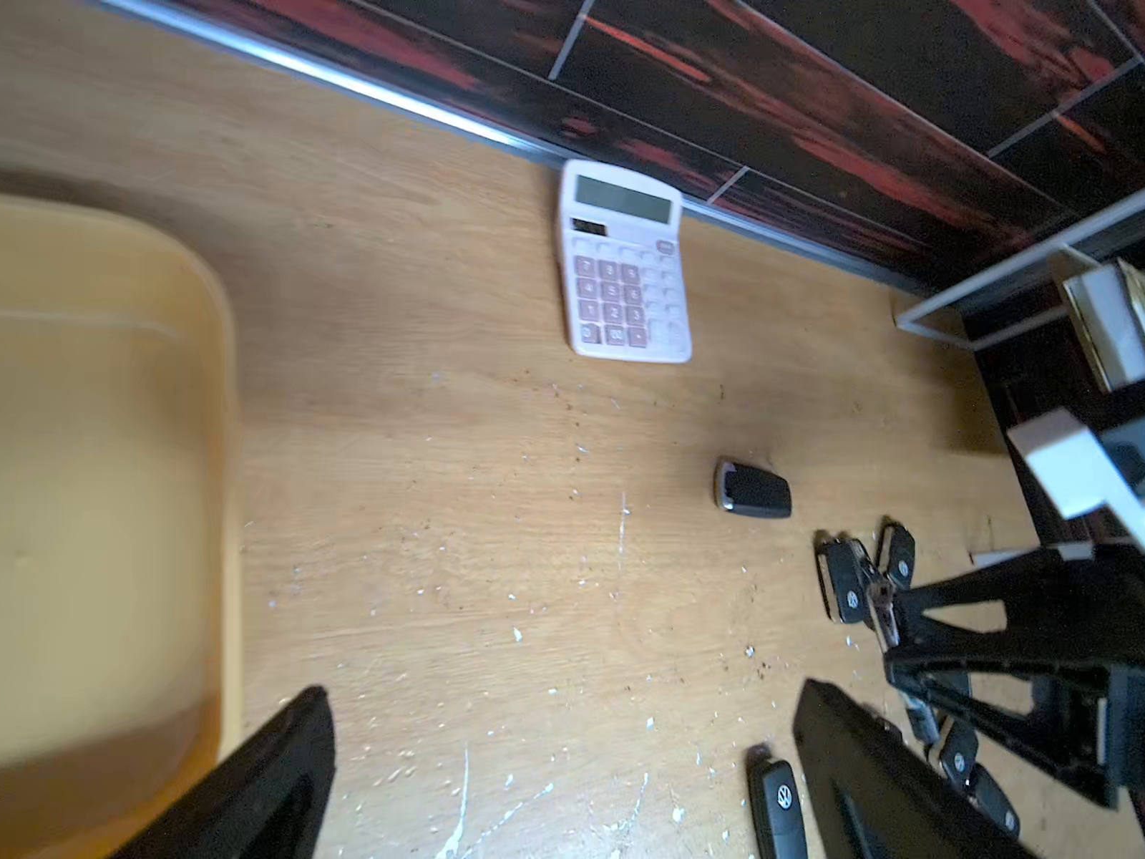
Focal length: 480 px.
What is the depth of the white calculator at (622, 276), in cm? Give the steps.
Actual size ~ 15.6 cm
Edge pixels: (616, 167), (628, 360)
Apparent size = sqrt((628 - 616)**2 + (360 - 167)**2) = 193 px
Depth = focal length * actual size / apparent size = 480 * 15.6 / 193 = 38.8 cm
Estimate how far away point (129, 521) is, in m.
0.226
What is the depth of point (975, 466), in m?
0.636
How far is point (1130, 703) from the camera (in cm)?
17.8
